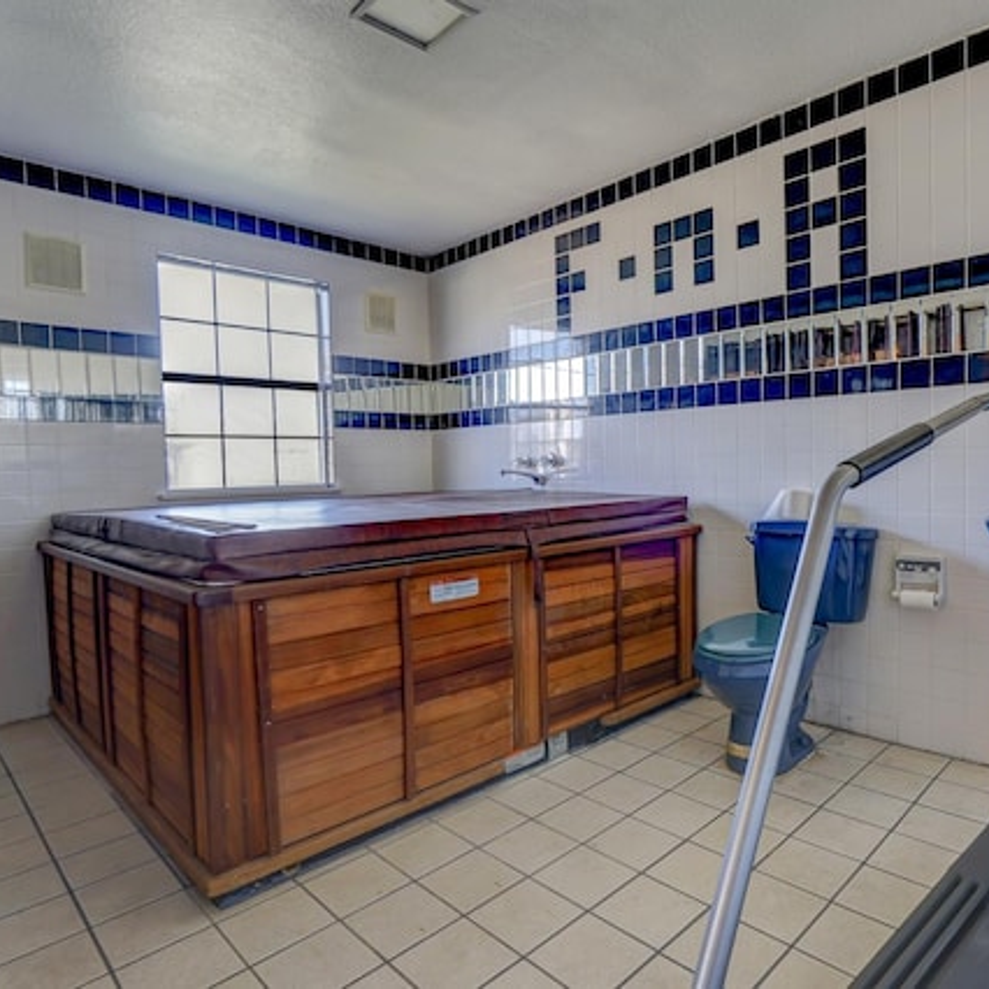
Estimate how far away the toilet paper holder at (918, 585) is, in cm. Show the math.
Edges: (917, 554), (917, 609)
Actual size ≈ 21.2 cm
Size in the image = 609 - 554 = 55 px
Focal length ≈ 730 px
Distance from the camera = focal length · actual size / size in the image = 730 · 21.2 / 55 = 281.4 cm
